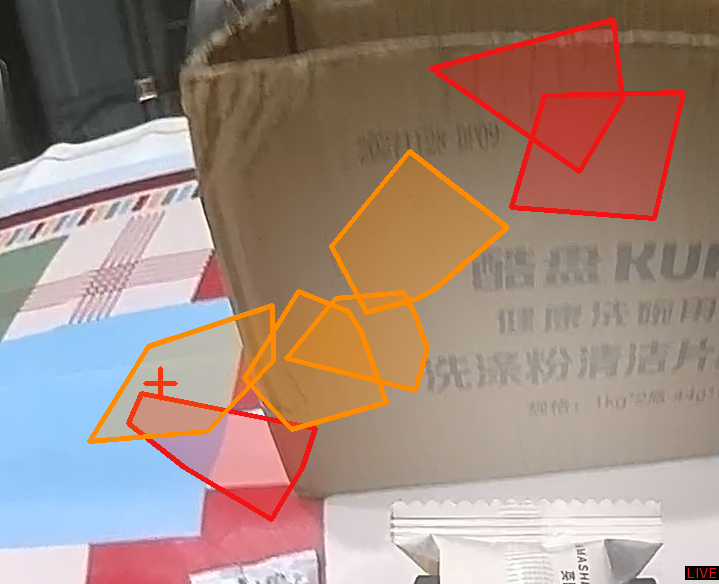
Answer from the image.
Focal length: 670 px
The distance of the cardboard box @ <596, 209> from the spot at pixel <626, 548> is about 8.9 cm.
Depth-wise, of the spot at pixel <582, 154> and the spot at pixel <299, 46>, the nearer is the spot at pixel <582, 154>.
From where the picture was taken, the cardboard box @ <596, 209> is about 15.9 cm away.
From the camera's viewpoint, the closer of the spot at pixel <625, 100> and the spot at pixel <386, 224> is the spot at pixel <625, 100>.
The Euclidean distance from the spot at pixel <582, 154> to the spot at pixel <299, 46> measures 16.8 cm.
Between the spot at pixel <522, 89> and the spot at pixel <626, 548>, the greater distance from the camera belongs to the spot at pixel <522, 89>.
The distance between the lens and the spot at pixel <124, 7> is 139.9 cm.
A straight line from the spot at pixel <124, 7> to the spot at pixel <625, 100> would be 153.8 cm long.
